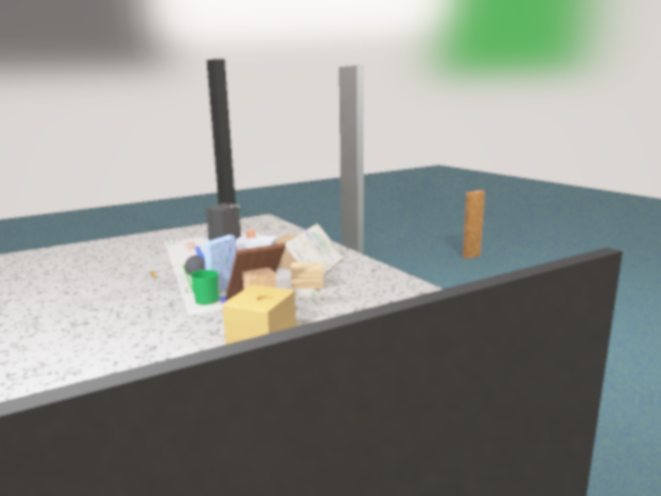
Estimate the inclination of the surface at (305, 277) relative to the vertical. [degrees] 0 degrees
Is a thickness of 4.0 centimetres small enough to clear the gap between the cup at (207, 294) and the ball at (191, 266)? Yep
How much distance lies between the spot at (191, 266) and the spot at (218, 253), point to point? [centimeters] 9.6 centimetres
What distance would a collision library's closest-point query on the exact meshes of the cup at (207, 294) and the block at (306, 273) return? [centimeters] 12.2 centimetres
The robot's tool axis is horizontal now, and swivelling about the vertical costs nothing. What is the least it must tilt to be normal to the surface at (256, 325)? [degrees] 0 degrees
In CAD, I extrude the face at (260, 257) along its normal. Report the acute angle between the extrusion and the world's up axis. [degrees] 49 degrees
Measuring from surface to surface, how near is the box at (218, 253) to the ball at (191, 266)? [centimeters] 5.9 centimetres
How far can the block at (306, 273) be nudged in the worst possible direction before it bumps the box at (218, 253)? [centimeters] 9.8 centimetres
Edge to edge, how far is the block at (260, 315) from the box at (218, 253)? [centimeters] 15.4 centimetres
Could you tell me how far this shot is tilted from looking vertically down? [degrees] 74 degrees
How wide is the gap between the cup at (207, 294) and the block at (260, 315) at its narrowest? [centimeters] 11.4 centimetres
